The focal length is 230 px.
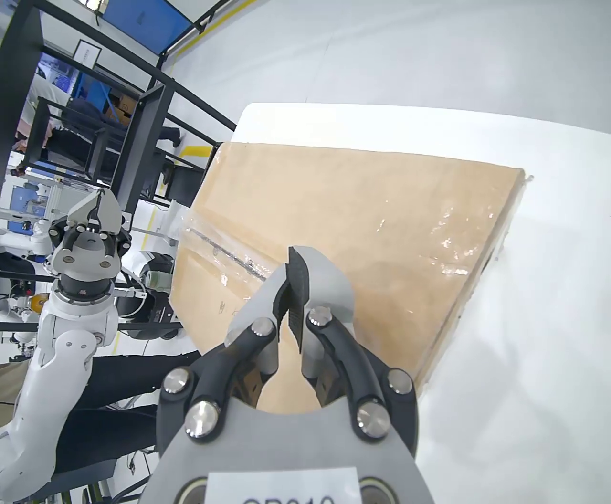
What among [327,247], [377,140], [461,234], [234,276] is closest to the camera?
[461,234]

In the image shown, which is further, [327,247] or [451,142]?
[451,142]

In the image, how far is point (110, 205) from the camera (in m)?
0.268

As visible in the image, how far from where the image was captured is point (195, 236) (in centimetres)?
29.2

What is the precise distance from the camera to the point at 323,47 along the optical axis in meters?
1.247

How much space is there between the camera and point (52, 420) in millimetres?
321

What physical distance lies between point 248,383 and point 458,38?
132.2 cm

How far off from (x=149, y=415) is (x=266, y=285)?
98.1 centimetres

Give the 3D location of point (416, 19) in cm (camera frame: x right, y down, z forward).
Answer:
(53.6, -105.6, 92.5)

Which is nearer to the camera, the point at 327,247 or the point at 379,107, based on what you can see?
the point at 327,247

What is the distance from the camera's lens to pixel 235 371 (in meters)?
0.068

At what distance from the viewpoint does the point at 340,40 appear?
1182 mm

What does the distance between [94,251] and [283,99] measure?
4.790 ft

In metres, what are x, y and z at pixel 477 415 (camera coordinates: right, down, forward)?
(0.180, 0.161, 0.217)

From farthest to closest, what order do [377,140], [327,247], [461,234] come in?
1. [377,140]
2. [327,247]
3. [461,234]

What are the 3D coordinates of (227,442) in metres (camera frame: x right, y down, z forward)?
(-0.017, 0.045, 0.054)

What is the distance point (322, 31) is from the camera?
1.279m

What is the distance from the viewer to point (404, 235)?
0.135m

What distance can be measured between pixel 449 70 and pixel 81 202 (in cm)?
118.5

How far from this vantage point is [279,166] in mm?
214

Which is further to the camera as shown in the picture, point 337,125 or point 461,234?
point 337,125

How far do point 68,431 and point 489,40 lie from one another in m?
1.847

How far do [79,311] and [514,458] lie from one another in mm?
517
